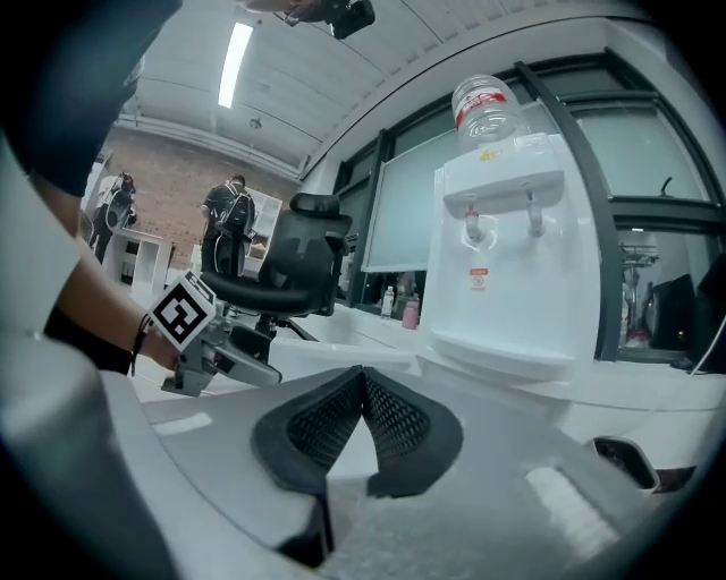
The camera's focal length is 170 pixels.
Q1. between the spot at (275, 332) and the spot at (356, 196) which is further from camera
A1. spot at (356, 196)

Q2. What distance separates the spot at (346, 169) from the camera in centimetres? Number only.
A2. 241

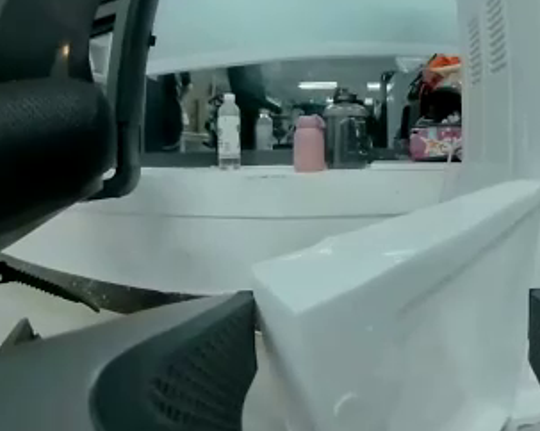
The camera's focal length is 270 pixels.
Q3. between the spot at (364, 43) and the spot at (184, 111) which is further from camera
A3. spot at (184, 111)

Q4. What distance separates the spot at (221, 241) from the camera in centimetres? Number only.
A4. 66

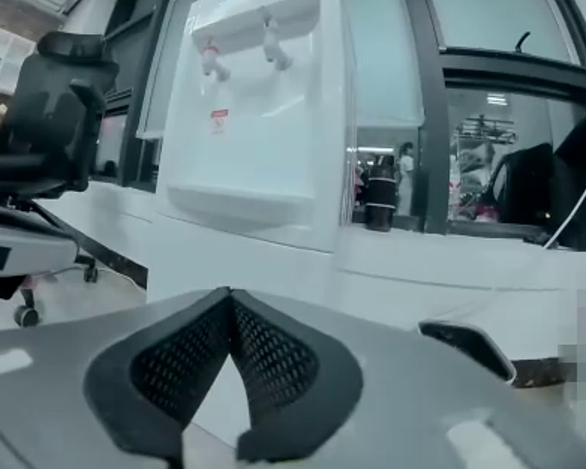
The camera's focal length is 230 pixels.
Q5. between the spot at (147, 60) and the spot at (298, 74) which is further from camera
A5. spot at (147, 60)

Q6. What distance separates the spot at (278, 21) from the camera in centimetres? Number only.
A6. 25

